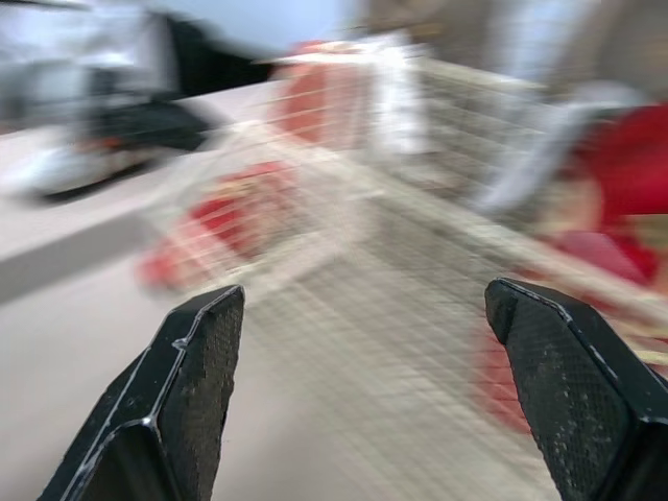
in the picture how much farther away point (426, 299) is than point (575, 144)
153 mm

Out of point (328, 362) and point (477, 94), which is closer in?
point (477, 94)

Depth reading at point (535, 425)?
80 mm

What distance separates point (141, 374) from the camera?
63 mm

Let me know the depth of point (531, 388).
83 mm

